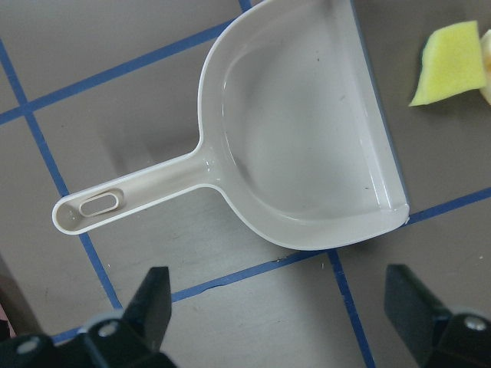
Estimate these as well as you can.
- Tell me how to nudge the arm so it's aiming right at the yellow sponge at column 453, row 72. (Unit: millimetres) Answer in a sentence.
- Relative to where the gripper currently aims, the yellow sponge at column 453, row 72 lies 158 millimeters right and 101 millimeters up.
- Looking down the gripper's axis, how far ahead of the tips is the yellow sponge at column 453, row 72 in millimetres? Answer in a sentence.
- Looking down the gripper's axis, the fingertips are behind the yellow sponge at column 453, row 72 by 176 millimeters.
